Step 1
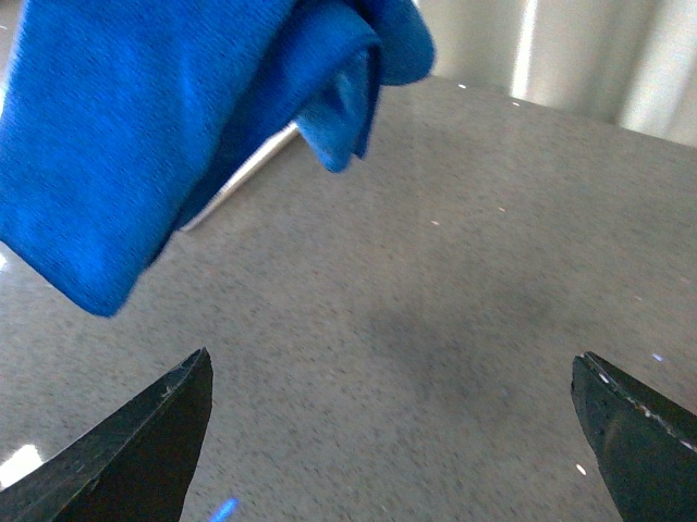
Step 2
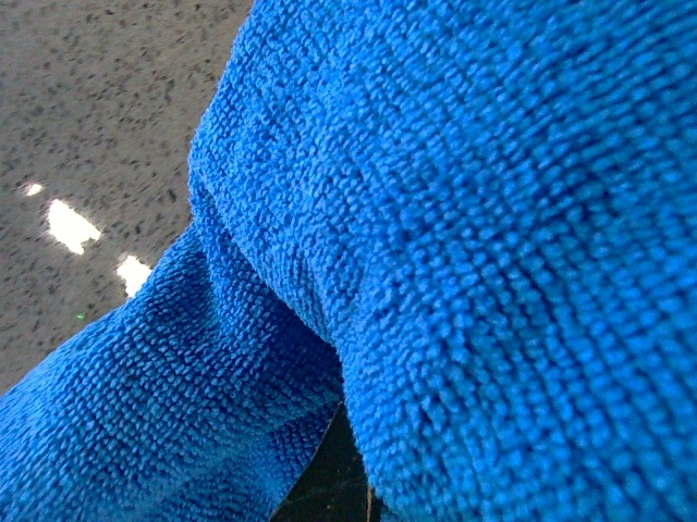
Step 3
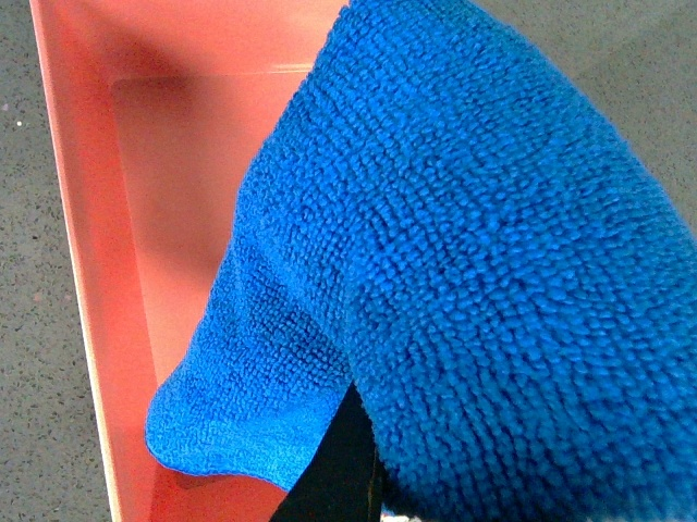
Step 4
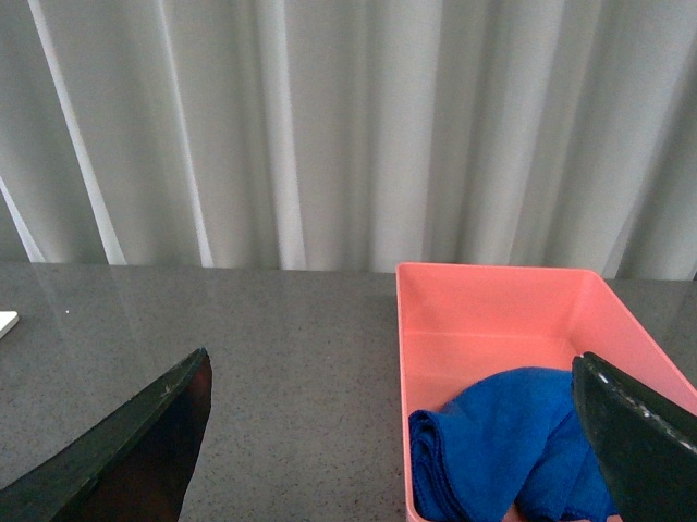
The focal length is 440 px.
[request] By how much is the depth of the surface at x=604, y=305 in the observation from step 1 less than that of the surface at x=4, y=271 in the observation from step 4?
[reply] 38.3 centimetres
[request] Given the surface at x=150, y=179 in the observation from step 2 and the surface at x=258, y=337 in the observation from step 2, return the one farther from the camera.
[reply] the surface at x=150, y=179 in the observation from step 2
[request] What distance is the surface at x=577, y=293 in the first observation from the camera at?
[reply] 37.8 centimetres
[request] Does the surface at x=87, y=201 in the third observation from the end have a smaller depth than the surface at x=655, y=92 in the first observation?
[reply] yes
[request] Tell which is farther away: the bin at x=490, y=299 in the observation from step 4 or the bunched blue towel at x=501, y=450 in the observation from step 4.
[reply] the bin
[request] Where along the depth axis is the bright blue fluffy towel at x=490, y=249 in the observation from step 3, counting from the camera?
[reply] 6.4 centimetres
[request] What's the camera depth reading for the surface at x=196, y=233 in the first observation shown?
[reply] 51.2 centimetres
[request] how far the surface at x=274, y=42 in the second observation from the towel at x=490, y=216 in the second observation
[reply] 4.6 centimetres
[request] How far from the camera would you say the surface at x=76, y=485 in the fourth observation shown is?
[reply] 6.2 centimetres
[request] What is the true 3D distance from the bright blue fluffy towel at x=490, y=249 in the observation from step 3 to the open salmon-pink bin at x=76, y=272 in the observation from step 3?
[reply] 22.3 centimetres
